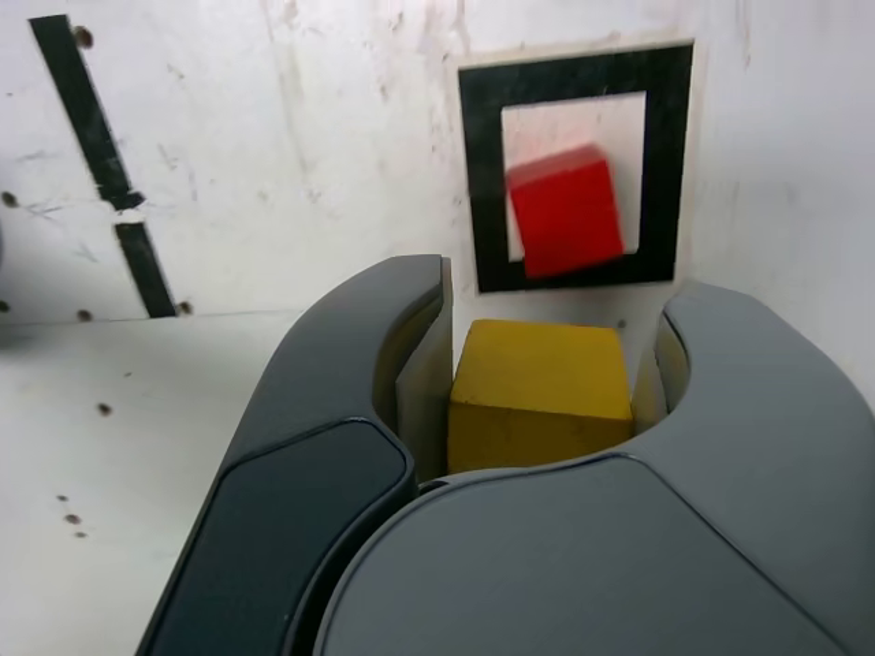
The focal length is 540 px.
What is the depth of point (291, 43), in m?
0.234
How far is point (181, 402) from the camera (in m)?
0.332
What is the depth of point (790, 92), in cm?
22.0
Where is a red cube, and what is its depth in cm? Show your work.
Position in the image: (563, 201)
Edge pixels: (517, 222), (614, 201)
Span in the image = √((614 − 517)² + (222 − 201)²) = 99 px
Physical span ≈ 3.9 cm
Distance from the camera = focal length × physical span / span in the image = 540 × 3.9 / 99 = 21.3 cm
